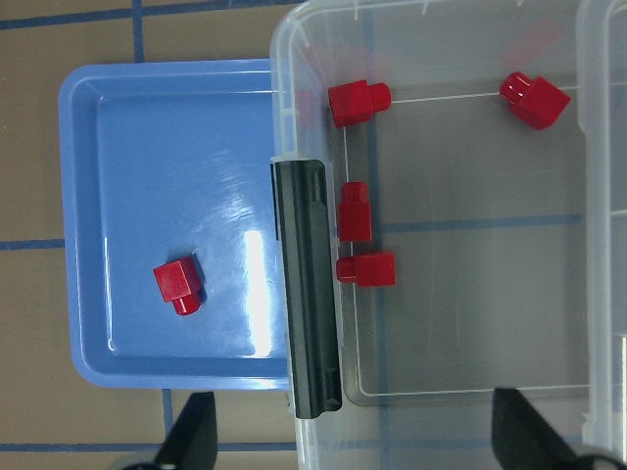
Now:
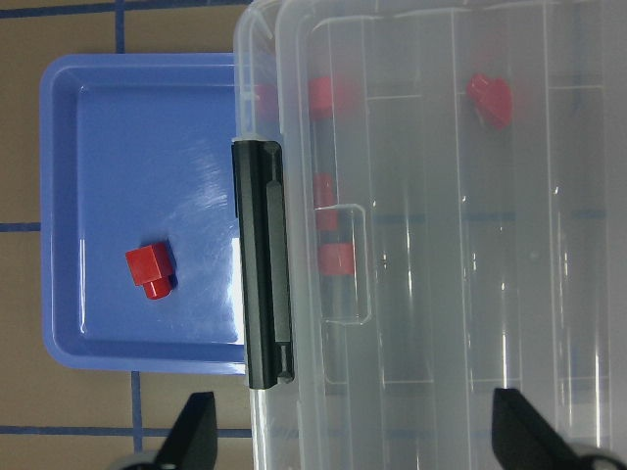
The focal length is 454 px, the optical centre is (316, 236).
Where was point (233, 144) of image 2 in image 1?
[273, 163]
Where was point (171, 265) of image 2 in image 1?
[200, 280]
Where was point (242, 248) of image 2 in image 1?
[286, 272]
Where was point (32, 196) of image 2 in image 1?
[55, 211]
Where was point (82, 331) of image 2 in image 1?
[111, 349]
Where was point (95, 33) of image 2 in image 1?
[113, 41]
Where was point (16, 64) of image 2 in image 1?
[32, 75]
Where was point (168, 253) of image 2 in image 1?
[196, 267]
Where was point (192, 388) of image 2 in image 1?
[224, 403]
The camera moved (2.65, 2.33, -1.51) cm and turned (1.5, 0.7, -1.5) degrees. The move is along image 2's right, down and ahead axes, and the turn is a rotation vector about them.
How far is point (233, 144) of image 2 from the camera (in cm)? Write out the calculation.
In image 1: (273, 163)
Lens distortion: small
Without the rotation = (273, 163) rotated by (-1.5, -0.7, 1.5) degrees = (269, 174)
Shift in x = 269 - 233 = 36 px
Pixels from centre = 269 - 316 = -47 px
Depth = (focal length × move right - pixels from centre × move ahead) / shift = (454 × 2.65 - (-47) × (-1.51)) / 36 = (1203.1 - 70.97) / 36 = 1132.13 / 36 = 31.4 cm
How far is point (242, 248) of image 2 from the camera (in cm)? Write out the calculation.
In image 1: (286, 272)
Lens distortion: small
Without the rotation = (286, 272) rotated by (-1.5, -0.7, 1.5) degrees = (279, 283)
Shift in x = 279 - 242 = 37 px
Pixels from centre = 279 - 316 = -37 px
Depth = (focal length × move right - pixels from centre × move ahead) / shift = (454 × 2.65 - (-37) × (-1.51)) / 37 = (1203.1 - 55.87) / 37 = 1147.23 / 37 = 31.0 cm
